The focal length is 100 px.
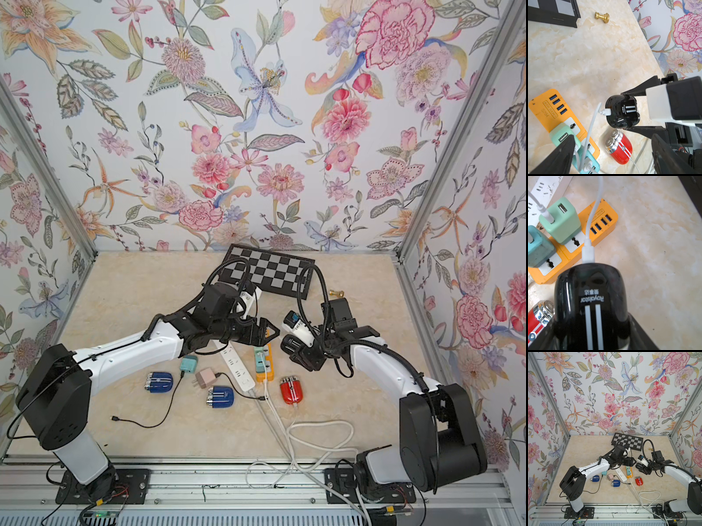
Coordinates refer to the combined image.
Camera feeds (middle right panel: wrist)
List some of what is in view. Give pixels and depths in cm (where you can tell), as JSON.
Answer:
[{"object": "orange power strip", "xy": [600, 236], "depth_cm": 16.8}, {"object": "white plug", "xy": [588, 252]}, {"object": "black shaver", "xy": [591, 305], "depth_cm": 6.3}]

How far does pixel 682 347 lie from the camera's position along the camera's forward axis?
19.2 cm

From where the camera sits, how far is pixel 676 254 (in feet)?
0.713

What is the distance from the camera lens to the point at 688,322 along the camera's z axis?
0.659 ft

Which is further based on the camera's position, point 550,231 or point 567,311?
point 550,231

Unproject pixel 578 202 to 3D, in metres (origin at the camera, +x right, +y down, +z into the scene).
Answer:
(-0.072, -0.113, 0.195)

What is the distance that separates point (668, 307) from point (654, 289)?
1.30 inches

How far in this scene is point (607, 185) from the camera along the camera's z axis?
0.701 feet

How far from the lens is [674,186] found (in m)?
0.242

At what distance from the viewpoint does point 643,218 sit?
21.7cm

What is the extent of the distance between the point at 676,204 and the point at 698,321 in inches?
7.80

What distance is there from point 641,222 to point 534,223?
0.193 meters

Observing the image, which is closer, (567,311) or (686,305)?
(567,311)

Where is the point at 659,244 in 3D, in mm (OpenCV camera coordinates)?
(78, -31, 214)

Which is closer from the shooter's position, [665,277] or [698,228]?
[665,277]

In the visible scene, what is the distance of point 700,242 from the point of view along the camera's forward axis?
231 mm

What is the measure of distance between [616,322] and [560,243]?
11.7 cm

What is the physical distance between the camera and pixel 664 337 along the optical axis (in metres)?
0.188
